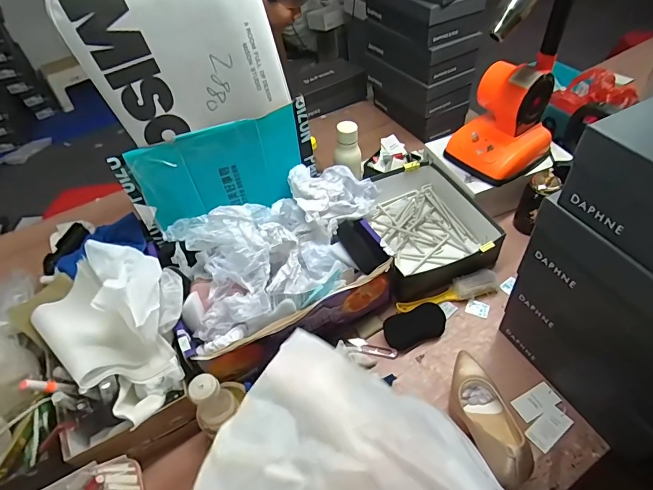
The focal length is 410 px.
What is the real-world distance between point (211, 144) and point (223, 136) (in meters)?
0.03

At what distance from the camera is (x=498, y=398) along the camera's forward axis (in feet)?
2.06

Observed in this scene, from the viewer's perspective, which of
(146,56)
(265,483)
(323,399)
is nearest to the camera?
(265,483)

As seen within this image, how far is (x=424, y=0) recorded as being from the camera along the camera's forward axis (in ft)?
3.12

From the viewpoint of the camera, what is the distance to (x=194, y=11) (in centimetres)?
61.3

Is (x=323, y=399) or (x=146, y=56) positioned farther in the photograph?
(x=146, y=56)

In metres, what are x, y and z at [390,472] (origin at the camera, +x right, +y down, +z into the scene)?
(0.055, 0.196, 0.343)

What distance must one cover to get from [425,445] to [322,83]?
1.23 metres

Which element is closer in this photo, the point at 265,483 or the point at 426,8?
the point at 265,483

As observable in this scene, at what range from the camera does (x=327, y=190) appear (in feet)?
2.69

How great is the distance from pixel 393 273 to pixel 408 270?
12.8cm

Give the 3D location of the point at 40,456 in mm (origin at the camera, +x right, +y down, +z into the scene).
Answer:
(-410, 305, 612)

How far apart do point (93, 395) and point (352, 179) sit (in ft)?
1.91

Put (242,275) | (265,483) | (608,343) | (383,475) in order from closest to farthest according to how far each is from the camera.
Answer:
1. (383,475)
2. (265,483)
3. (608,343)
4. (242,275)

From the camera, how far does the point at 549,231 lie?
0.54 meters

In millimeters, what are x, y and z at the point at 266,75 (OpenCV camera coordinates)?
(-100, -289, 712)

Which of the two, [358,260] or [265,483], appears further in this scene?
[358,260]

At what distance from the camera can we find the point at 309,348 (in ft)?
1.77

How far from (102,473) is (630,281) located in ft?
2.47

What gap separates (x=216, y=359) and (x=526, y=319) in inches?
20.84

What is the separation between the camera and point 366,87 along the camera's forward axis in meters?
1.41

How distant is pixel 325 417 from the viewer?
1.345 ft

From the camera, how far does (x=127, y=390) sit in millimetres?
650
